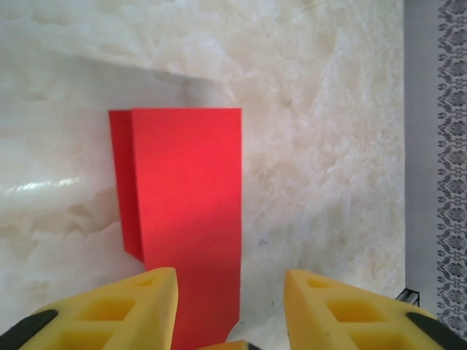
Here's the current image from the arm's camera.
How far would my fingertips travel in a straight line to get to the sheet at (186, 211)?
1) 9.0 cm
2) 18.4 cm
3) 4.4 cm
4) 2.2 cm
1) 9.0 cm
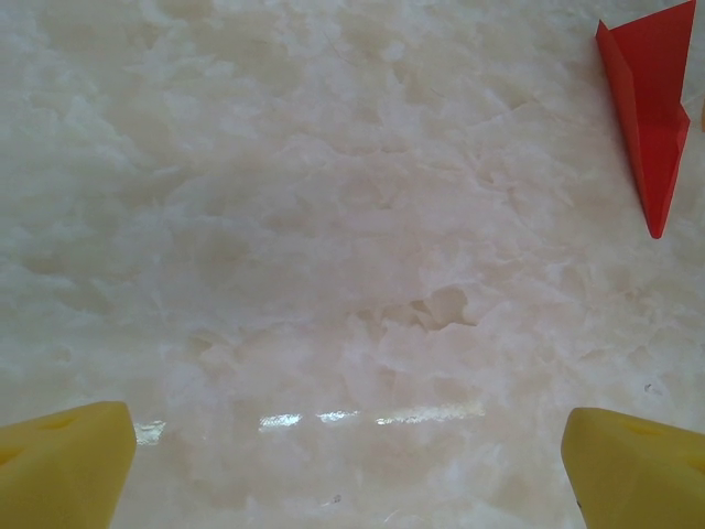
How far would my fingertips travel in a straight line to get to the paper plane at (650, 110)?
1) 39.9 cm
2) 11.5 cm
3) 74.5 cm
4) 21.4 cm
1) 39.9 cm
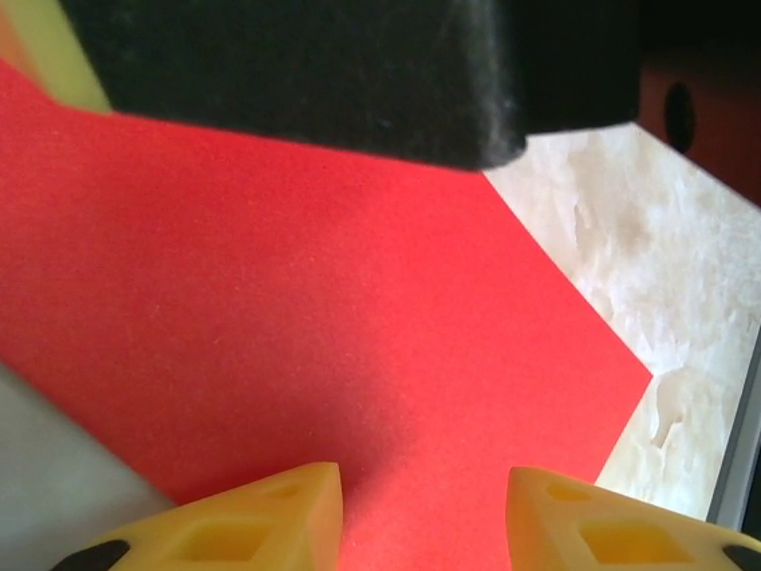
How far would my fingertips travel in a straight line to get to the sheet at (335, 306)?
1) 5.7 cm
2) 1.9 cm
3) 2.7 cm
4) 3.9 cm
4) 3.9 cm
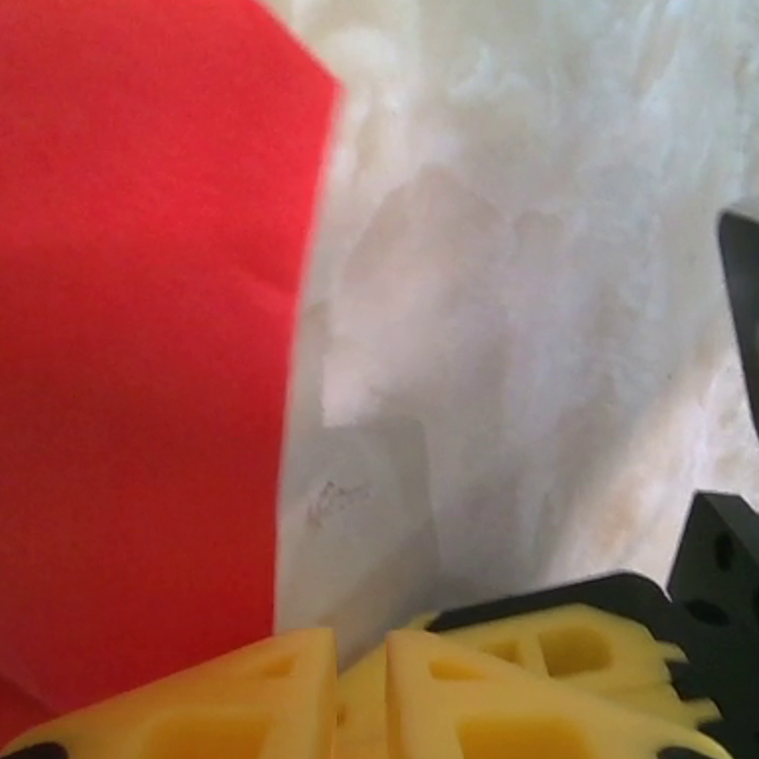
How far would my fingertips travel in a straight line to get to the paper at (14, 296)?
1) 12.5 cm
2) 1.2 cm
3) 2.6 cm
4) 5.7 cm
4) 5.7 cm
